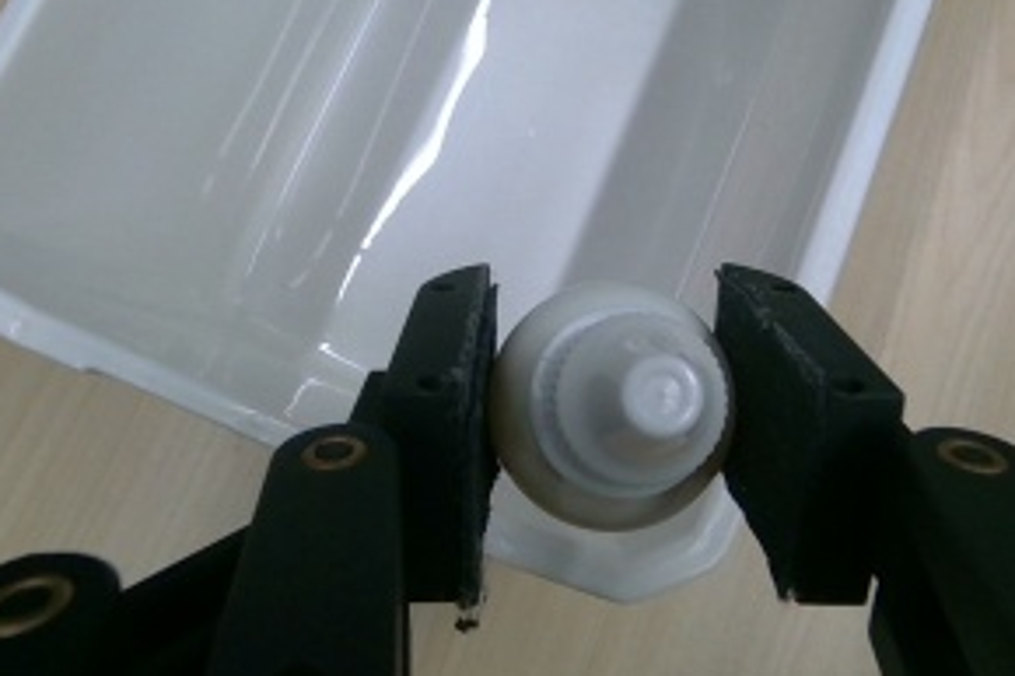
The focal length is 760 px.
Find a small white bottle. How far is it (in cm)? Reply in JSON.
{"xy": [607, 408], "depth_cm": 8.1}
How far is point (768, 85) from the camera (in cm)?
28.8
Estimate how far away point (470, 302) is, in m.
0.094
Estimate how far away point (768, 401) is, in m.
0.086
